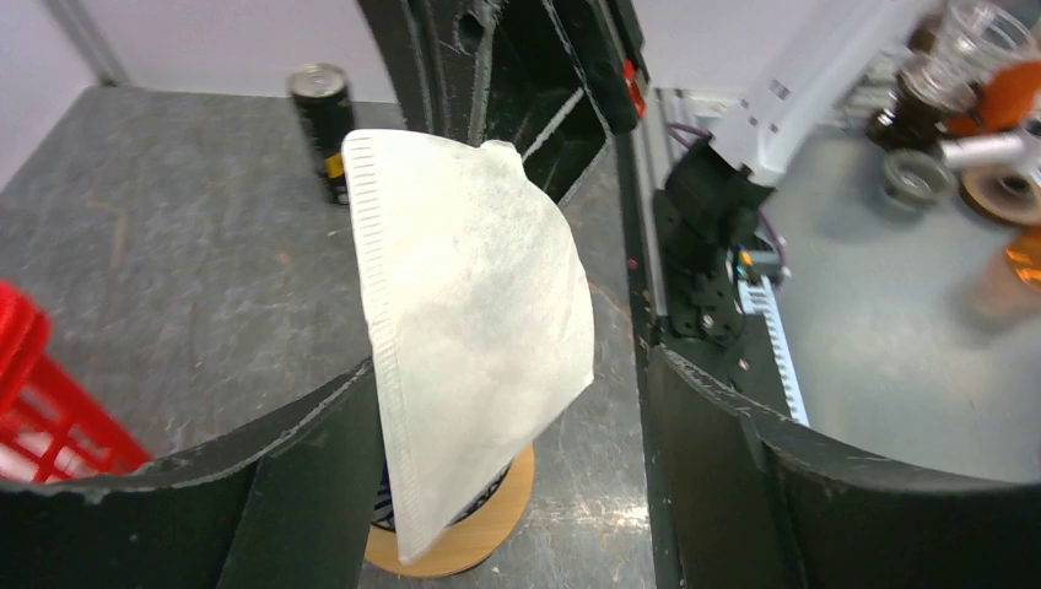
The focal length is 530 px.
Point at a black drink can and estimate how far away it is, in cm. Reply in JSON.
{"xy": [319, 97], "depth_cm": 48.7}
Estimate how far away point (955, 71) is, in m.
0.629
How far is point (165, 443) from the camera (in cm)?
44.7
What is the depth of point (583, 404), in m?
0.487
